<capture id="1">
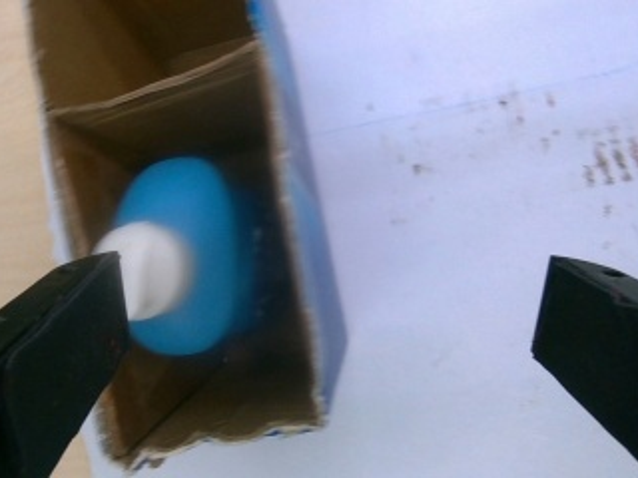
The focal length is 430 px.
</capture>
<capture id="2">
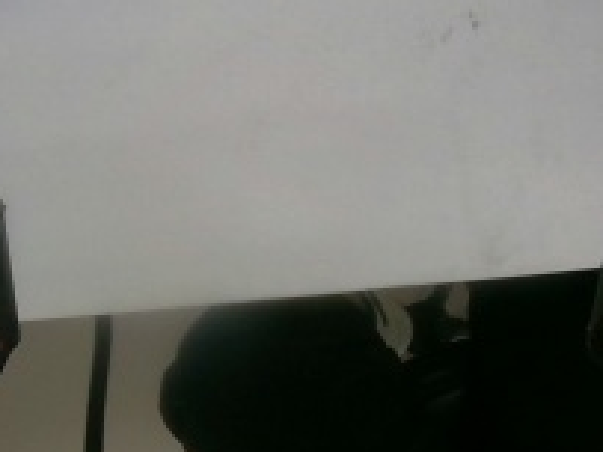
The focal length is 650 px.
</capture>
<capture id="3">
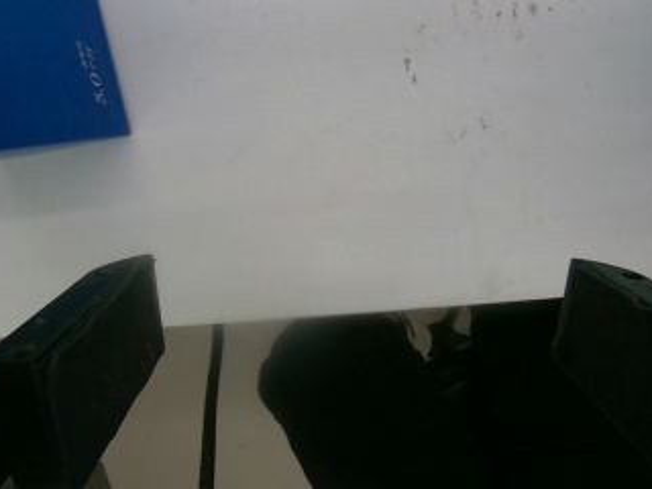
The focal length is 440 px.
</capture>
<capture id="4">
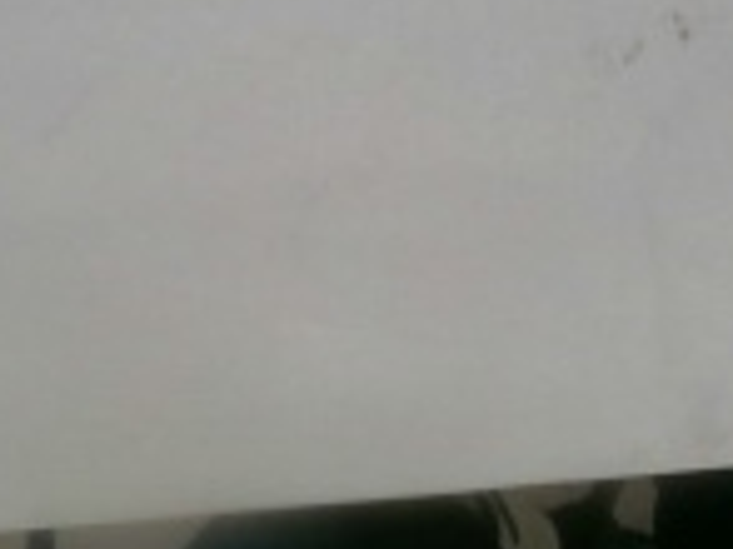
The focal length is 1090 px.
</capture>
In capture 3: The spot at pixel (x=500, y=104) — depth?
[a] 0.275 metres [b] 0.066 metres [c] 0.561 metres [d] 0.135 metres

a

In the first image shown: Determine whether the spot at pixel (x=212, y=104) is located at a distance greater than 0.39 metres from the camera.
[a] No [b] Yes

a

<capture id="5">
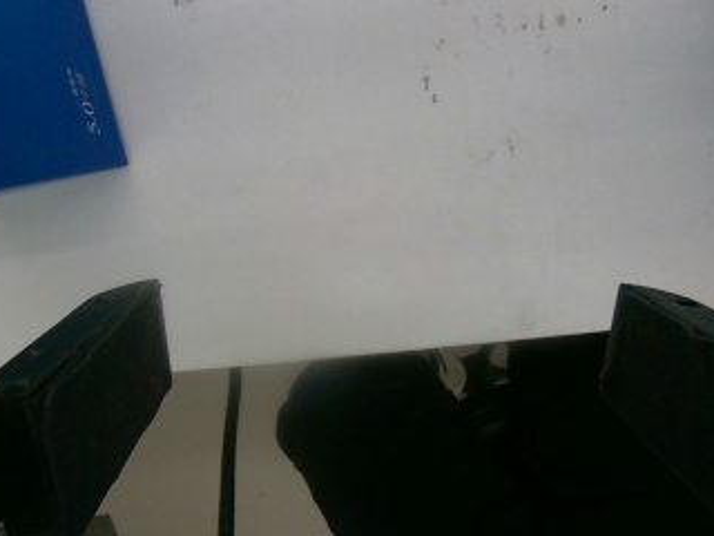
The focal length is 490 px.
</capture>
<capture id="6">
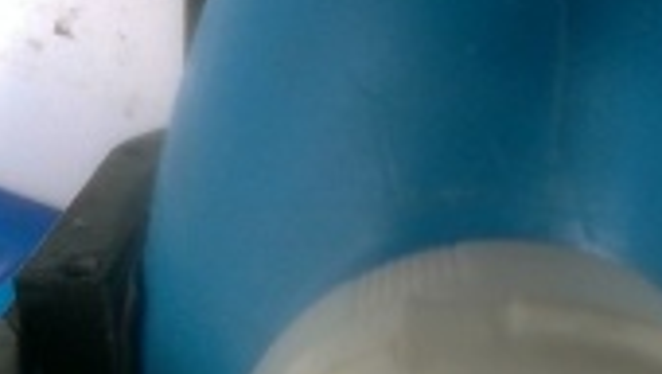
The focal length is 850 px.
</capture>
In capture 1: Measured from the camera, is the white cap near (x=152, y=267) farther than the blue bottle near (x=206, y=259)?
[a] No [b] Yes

a

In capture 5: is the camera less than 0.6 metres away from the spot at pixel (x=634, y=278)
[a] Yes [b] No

a

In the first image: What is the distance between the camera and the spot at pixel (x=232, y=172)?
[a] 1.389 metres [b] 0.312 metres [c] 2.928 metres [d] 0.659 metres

b

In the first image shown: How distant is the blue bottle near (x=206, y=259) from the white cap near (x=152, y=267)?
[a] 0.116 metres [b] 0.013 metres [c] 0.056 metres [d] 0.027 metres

d

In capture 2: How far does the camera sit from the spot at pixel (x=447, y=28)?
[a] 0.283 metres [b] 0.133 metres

a

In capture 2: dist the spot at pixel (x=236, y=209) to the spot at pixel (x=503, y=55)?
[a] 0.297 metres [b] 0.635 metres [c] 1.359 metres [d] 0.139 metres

d

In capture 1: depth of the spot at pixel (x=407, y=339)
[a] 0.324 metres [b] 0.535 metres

a

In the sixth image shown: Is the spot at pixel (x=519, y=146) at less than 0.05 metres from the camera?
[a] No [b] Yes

a

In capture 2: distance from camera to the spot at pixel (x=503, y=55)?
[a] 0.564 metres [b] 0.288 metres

b

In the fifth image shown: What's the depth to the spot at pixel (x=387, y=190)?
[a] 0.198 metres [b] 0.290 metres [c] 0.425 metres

b

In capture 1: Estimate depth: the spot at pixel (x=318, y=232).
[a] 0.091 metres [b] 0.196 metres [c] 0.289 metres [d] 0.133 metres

c

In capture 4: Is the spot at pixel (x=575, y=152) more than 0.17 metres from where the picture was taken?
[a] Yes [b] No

a

